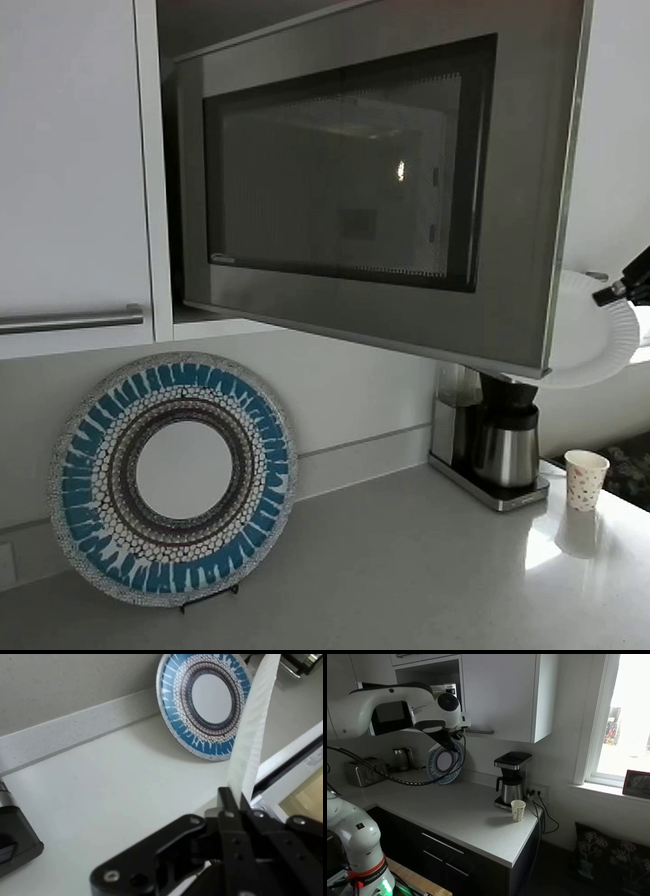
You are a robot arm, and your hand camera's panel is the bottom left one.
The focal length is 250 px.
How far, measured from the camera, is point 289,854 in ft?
0.284

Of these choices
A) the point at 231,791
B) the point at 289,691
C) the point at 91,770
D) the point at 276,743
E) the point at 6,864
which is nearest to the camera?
the point at 231,791

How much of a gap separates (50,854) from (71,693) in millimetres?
420

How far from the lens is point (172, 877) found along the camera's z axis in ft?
0.357

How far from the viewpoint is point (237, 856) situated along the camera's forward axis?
3.40 inches

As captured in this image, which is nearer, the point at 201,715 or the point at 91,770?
the point at 91,770

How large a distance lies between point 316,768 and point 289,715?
68.7 cm

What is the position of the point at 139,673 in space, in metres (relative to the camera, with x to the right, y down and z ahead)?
(-0.069, -0.323, 0.795)

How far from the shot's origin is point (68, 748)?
71.4 cm

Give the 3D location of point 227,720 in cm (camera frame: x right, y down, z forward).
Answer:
(23.1, -19.0, 84.2)

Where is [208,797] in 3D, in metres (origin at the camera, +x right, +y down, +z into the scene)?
(0.145, 0.069, 0.754)

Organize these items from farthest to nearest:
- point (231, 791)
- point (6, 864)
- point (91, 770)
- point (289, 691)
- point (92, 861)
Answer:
point (289, 691)
point (91, 770)
point (92, 861)
point (6, 864)
point (231, 791)

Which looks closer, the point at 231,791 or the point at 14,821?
the point at 231,791

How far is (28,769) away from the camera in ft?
2.172

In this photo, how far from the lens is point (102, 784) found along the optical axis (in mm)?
693

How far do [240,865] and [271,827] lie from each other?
0.037 m

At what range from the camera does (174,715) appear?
750 millimetres

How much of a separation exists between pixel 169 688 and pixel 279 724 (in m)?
0.516

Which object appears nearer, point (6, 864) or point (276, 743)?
point (6, 864)

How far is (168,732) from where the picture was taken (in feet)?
2.718

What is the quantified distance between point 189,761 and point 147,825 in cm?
25.4

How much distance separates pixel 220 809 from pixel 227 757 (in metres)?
0.710

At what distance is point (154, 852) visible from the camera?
0.317 ft
